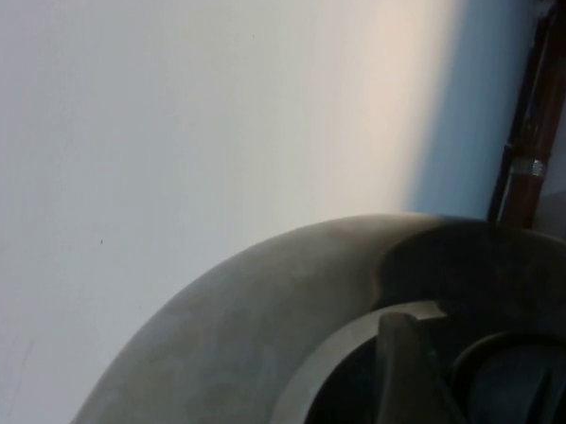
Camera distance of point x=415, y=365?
about 8.9 centimeters
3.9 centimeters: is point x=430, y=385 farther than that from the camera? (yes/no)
yes
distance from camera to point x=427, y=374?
about 8.7 centimeters
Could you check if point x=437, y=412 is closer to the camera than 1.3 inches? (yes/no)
no
